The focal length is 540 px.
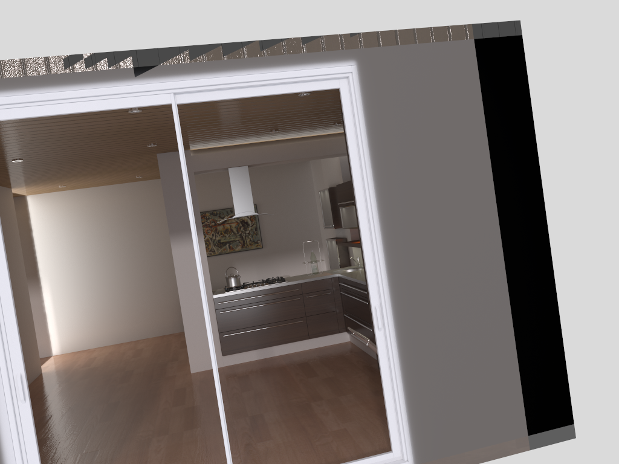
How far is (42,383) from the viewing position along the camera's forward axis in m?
7.16

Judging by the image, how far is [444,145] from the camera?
351 centimetres

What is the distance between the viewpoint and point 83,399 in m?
6.10

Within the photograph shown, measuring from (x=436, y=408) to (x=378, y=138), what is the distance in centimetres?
179

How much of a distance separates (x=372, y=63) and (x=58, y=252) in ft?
24.1

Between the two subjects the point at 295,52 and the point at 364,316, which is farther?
the point at 364,316

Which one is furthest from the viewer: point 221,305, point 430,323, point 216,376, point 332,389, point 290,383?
point 221,305

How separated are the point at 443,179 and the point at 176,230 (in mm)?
3915

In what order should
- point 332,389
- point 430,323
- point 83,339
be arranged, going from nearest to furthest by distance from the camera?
point 430,323 → point 332,389 → point 83,339

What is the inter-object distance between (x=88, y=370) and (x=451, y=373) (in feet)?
18.8

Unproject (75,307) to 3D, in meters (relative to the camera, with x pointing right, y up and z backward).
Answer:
(-3.94, -1.27, -9.02)

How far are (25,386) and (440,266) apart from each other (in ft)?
8.49

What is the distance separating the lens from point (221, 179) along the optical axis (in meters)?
9.52

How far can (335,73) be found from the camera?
3368 millimetres

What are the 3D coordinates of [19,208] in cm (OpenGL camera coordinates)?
(-479, 39, -883)

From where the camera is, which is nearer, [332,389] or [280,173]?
[332,389]

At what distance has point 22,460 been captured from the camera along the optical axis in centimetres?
300

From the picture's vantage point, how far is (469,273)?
355 cm

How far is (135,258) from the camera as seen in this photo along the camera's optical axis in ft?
30.2

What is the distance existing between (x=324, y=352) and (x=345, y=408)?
6.46ft

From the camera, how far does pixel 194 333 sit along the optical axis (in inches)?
258

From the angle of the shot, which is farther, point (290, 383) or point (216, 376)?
point (290, 383)

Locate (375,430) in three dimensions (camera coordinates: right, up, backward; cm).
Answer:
(51, -152, -410)
